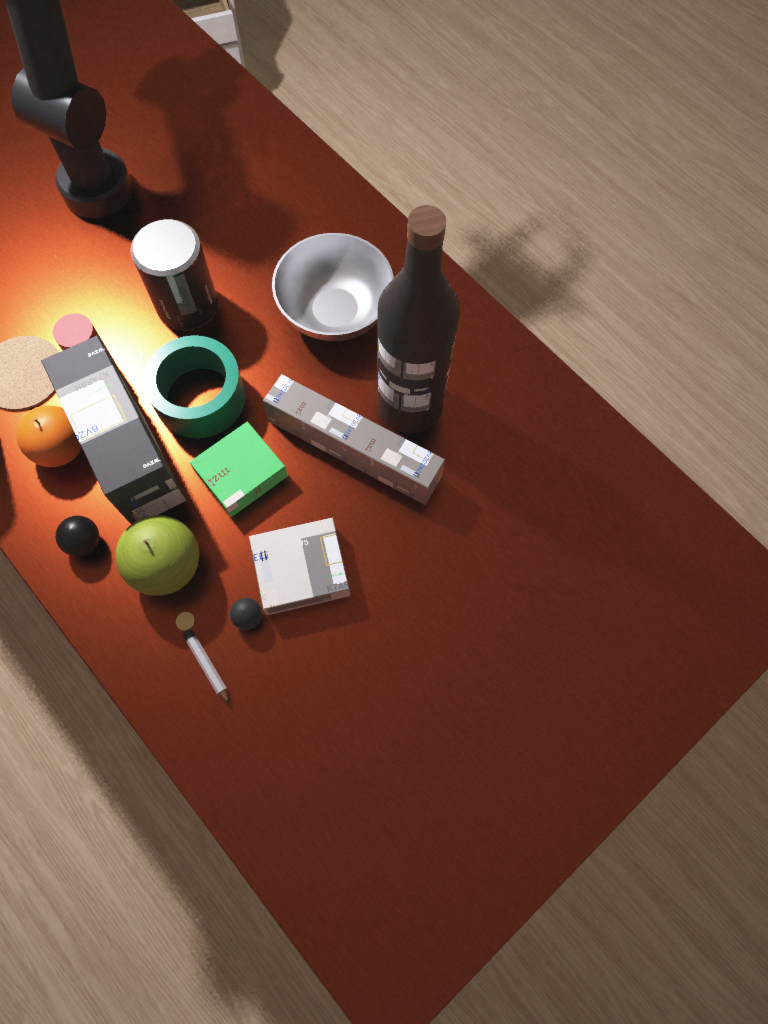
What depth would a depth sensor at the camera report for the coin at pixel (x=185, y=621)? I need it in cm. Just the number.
78.7
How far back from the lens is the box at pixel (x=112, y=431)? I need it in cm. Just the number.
75.7
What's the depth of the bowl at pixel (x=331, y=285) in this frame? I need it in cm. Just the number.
92.6
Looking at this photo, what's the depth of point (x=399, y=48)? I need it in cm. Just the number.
213.4
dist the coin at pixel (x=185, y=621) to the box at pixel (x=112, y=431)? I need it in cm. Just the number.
20.5
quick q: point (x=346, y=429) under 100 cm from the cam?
Yes
